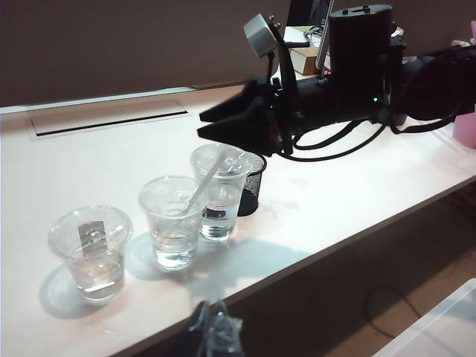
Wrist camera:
[request] How long is the medium cup at pixel [88, 237] at its longest point? [inches] Answer in a sentence.
[reply] In real life, the medium cup at pixel [88, 237] is about 4.9 inches long.
